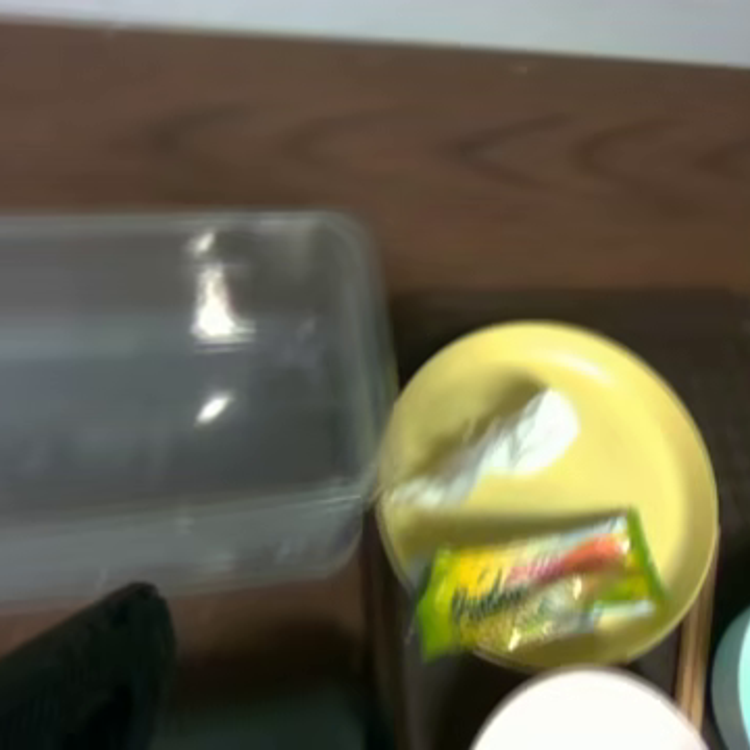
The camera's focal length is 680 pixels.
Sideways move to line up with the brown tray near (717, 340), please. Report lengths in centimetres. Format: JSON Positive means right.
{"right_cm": 16.5}
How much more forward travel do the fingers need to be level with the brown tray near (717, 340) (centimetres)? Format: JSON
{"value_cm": 33.8}
